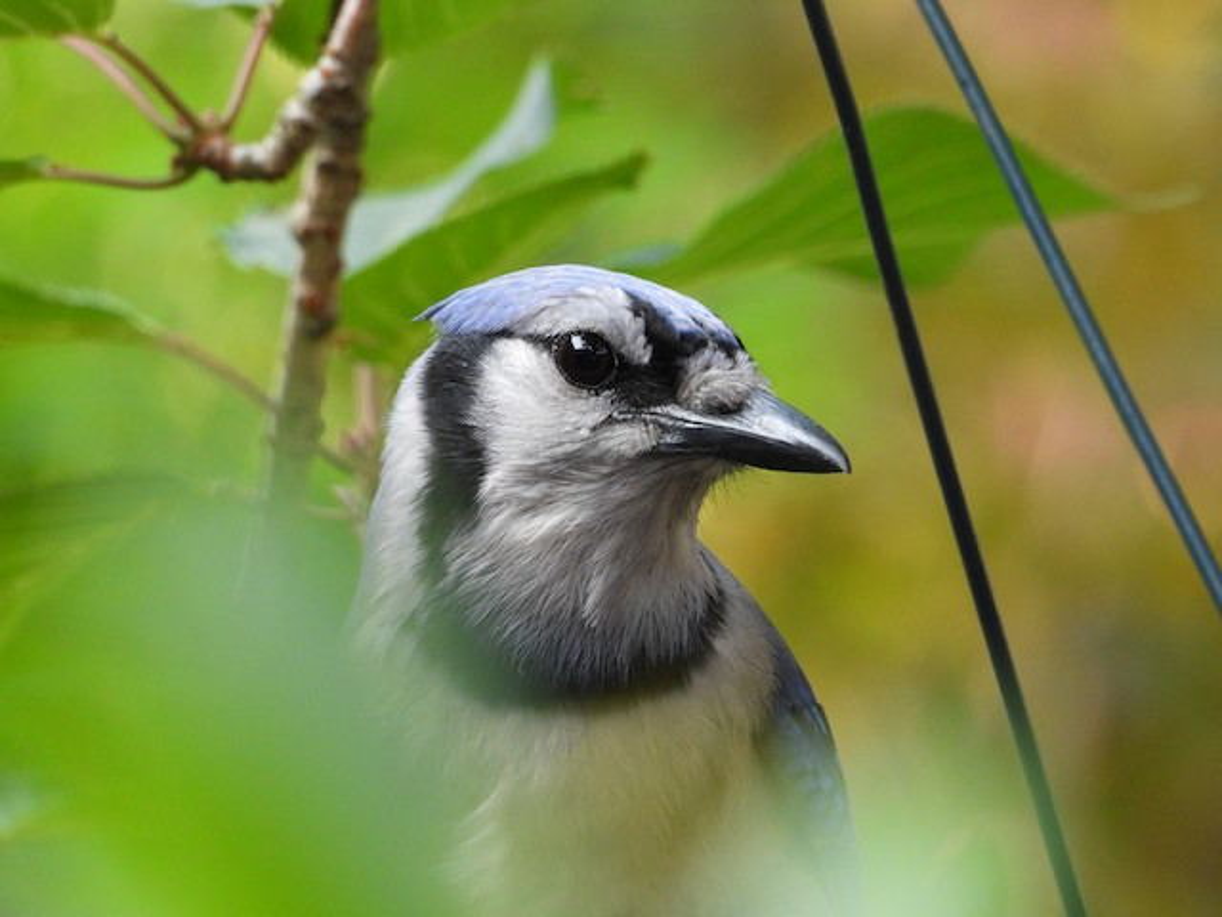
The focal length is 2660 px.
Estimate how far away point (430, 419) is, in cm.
40.0
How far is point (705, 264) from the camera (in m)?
0.409
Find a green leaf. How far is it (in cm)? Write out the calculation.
Location: (911, 188)
Edges: (621, 260), (1114, 199)
Apparent size = √((1114 − 621)² + (260 − 199)²) = 497 px
Physical size ≈ 7.5 cm
Depth = focal length × physical size ÷ apparent size = 2660 × 7.5 ÷ 497 = 40.1 cm
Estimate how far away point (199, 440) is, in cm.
53.1
